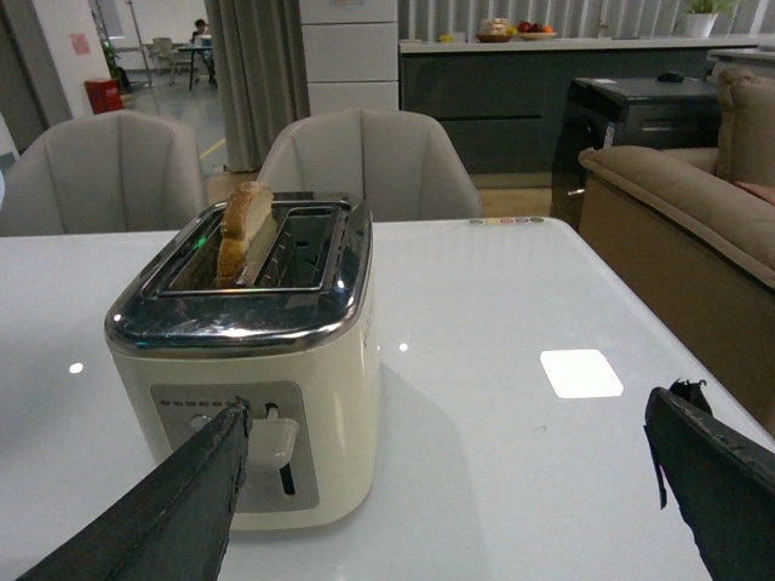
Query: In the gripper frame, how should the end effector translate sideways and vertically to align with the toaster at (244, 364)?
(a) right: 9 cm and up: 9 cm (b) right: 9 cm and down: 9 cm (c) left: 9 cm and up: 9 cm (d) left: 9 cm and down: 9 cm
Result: (d)
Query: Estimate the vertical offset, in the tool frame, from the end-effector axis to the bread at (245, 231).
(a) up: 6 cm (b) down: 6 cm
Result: (b)
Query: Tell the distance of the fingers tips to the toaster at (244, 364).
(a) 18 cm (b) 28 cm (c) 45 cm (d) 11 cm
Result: (a)
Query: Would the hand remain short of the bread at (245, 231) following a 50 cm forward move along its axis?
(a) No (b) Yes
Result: (a)
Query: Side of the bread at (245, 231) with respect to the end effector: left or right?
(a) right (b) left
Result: (b)
